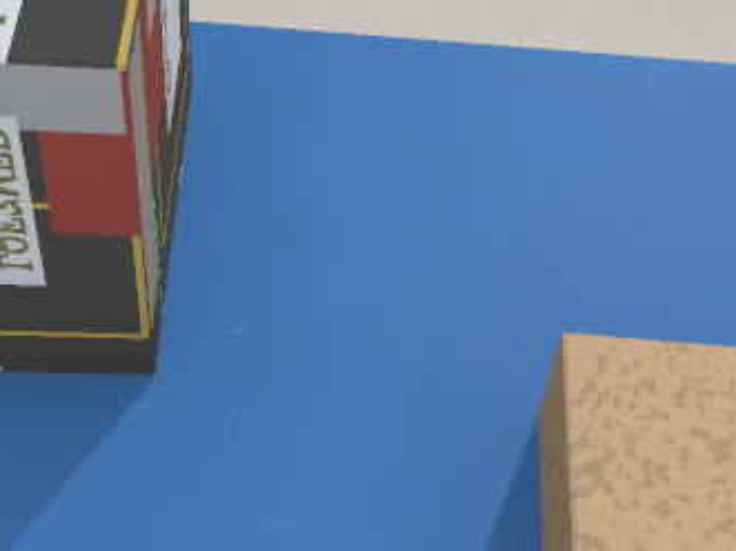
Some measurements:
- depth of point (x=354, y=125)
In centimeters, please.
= 33.1
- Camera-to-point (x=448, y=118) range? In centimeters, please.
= 33.5
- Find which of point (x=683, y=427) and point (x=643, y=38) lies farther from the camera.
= point (x=643, y=38)
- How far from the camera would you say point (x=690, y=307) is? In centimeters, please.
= 30.0
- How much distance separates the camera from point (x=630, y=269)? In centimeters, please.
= 30.6
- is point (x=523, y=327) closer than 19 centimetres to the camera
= no
